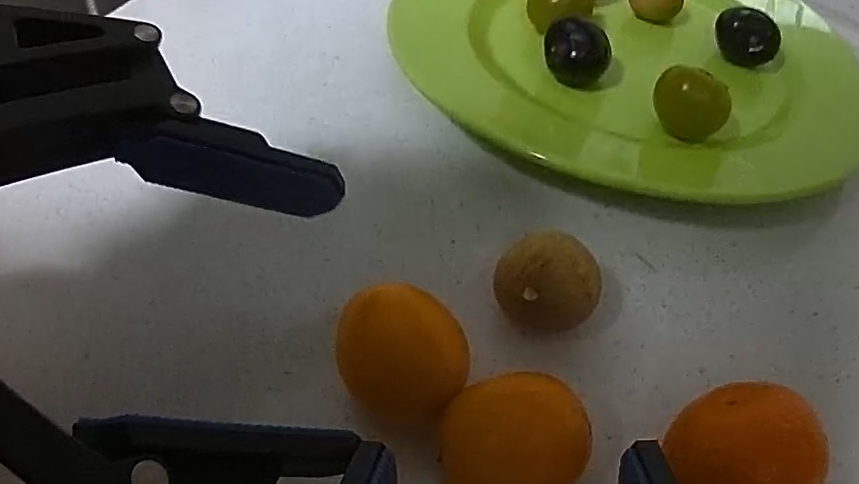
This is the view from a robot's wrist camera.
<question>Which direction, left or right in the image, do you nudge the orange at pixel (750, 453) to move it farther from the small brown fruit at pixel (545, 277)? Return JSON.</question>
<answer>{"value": "right"}</answer>
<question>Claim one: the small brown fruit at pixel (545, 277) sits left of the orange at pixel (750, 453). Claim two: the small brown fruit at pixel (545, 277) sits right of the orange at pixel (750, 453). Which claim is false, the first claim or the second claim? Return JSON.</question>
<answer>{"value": "the second claim"}</answer>
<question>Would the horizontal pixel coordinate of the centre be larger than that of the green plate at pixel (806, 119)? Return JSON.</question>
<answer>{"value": "no"}</answer>
